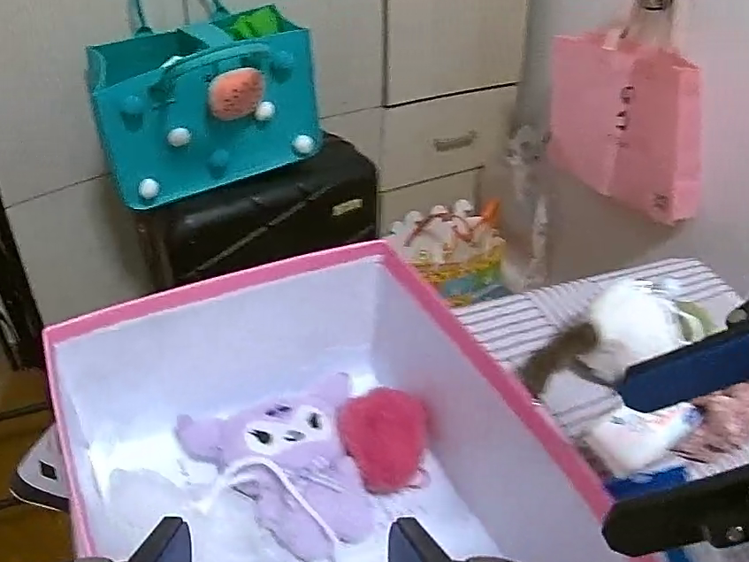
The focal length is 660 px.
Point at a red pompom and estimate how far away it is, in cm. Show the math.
Position in the image: (383, 439)
Edge pixels: (369, 390), (410, 484)
Span in pixels = √((410 - 369)² + (484 - 390)²) = 103 px
Physical span ≈ 5.9 cm
Depth = focal length · physical span / span in pixels = 660 · 5.9 / 103 = 37.8 cm
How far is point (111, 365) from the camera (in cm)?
36.5
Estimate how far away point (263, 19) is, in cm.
85.4
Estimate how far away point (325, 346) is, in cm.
41.6
